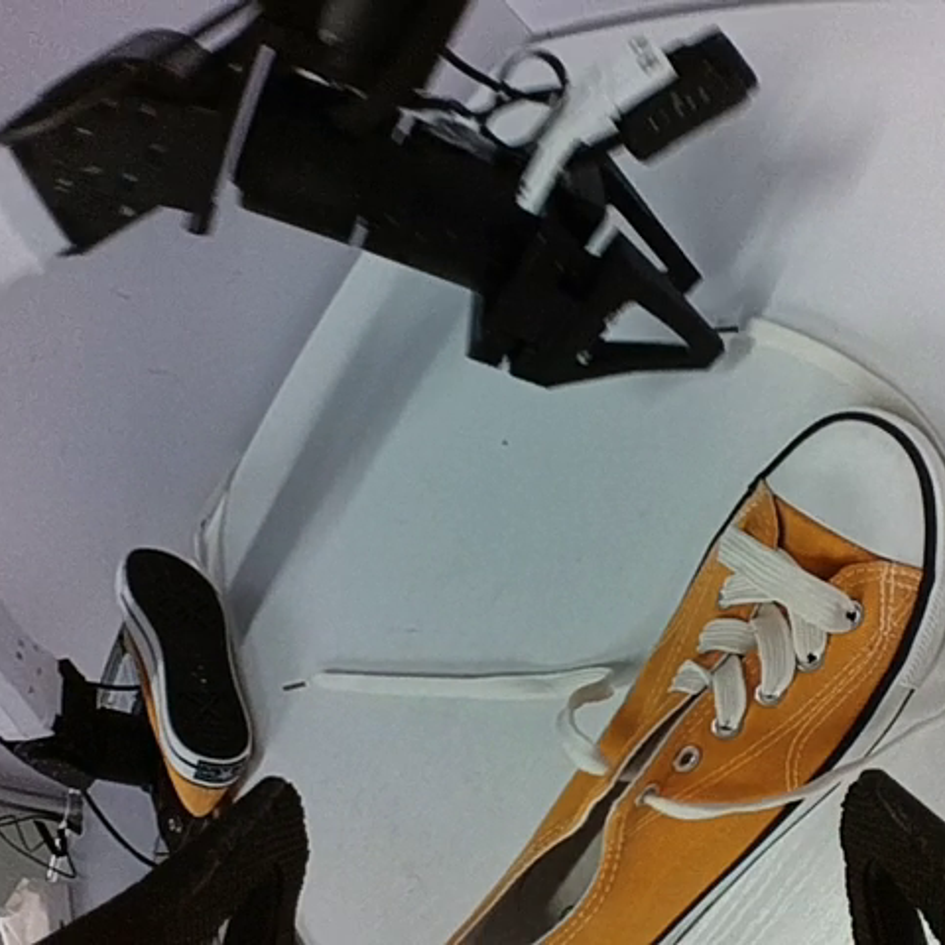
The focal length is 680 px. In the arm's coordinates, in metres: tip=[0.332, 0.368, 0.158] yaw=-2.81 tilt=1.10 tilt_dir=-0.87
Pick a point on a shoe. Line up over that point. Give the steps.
Shoe: at (800, 640)
Going straight down, the gripper lands at: (820, 805)
Gap right in the picture ≈ 0.005 m (measured in the arm's xy plane; from this camera angle, the point appears left of the landing spot)
Gap up in the picture ≈ 0.050 m
Picture right, in the arm's axes = (cos(yaw), sin(yaw)) = (cos(-2.81), sin(-2.81)) = (-0.946, -0.326)
Picture up, in the arm's axes = (-sin(yaw), cos(yaw)) = (0.326, -0.946)
Move = gap right × picture right + gap up × picture up = 0.005 × (-0.946, -0.326) + 0.050 × (0.326, -0.946) = (0.012, -0.049) m
Target = tip + move = (0.332, 0.368) + (0.012, -0.049) = (0.344, 0.319) m
Distance to move = √(0.012² + (-0.049)²) = 0.050 m
Lined up before moving (within 0.02 m)? 0.050 ≥ 0.02, so no
